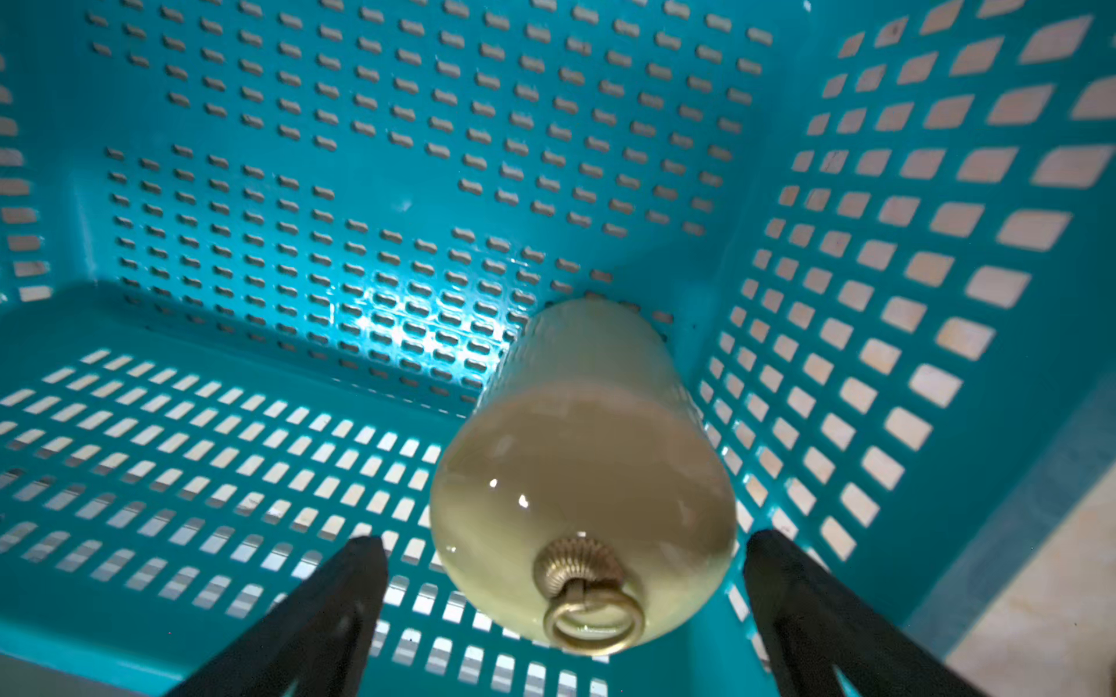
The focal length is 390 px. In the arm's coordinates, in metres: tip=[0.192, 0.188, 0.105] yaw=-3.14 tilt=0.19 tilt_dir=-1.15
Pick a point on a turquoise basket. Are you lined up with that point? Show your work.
Turquoise basket: at (422, 181)
Spot straight below the gripper: (563, 566)
Gap right in the image ≈ -0.067 m
Gap up in the image ≈ 0.089 m
Image right, in the arm's axes = (cos(yaw), sin(yaw)) = (cos(-3.14), sin(-3.14)) = (-1.000, -0.002)
Image up, in the arm's axes = (-sin(yaw), cos(yaw)) = (0.002, -1.000)
Move = gap right · image right + gap up · image up = -0.067 · (-1.000, -0.002) + 0.089 · (0.002, -1.000) = (0.067, -0.089) m
Target = tip + move = (0.192, 0.188) + (0.067, -0.089) = (0.259, 0.099) m
Distance to move = √(0.067² + (-0.089)²) = 0.111 m
Lined up (within 0.02 m)? 0.111 ≥ 0.02, so no
